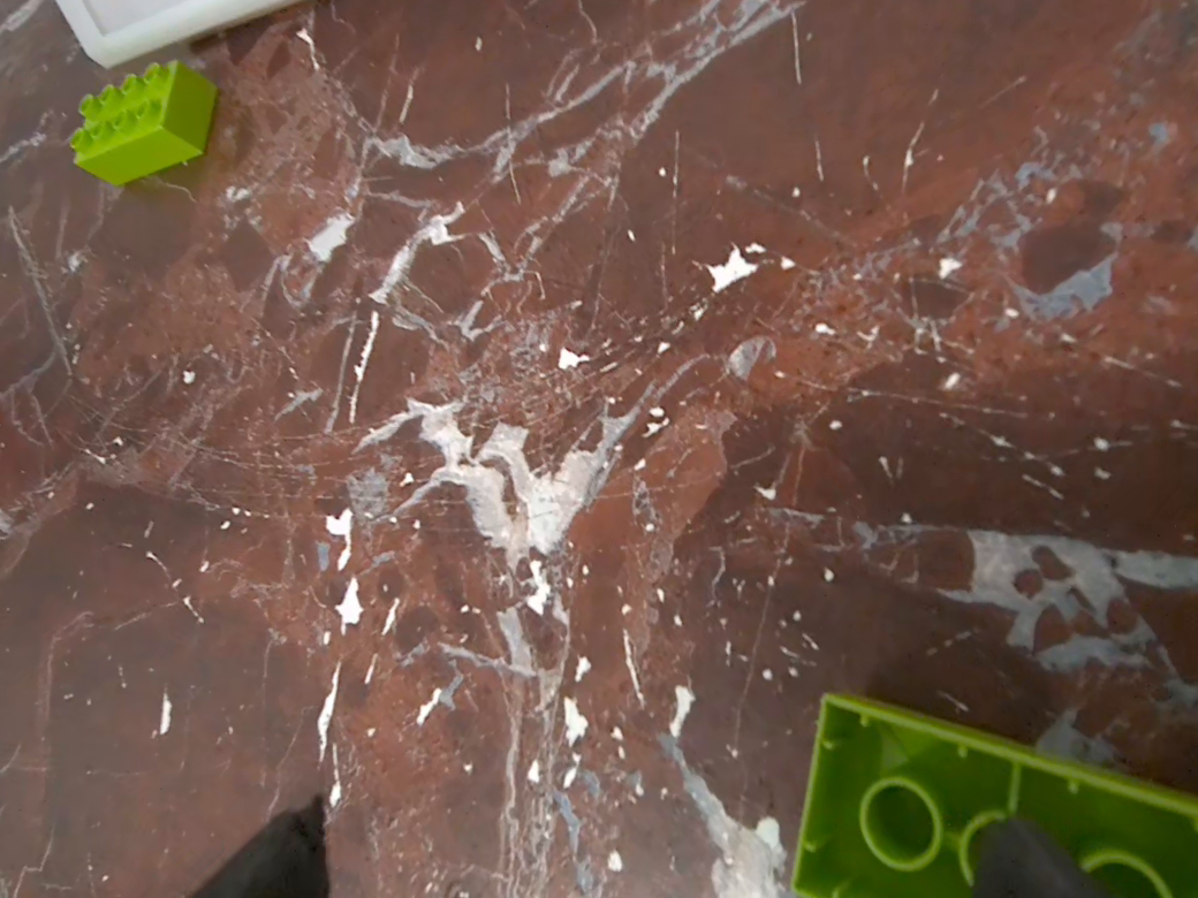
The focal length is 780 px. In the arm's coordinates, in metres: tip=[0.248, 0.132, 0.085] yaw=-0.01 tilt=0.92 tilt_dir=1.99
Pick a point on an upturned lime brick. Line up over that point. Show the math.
Upturned lime brick: pixel (889, 822)
Going straight down, the gripper lands at: (809, 790)
Error right in the image ≈ 0.019 m
Error up in the image ≈ -0.003 m
Image right, in the arm's axes = (cos(yaw), sin(yaw)) = (cos(-0.01), sin(-0.01)) = (1.000, -0.010)
Image up, in the arm's axes = (-sin(yaw), cos(yaw)) = (0.010, 1.000)
Move = error right * image right + error up * image up = 0.019 * (1.000, -0.010) + (-0.003) * (0.010, 1.000) = (0.019, -0.003) m
New position = tip + move = (0.248, 0.132) + (0.019, -0.003) = (0.267, 0.129) m
Length of the move = sqrt(0.019^2 + (-0.003)^2) = 0.019 m
Lined up before moving (within 0.02 m)? 0.019 < 0.02, so yes
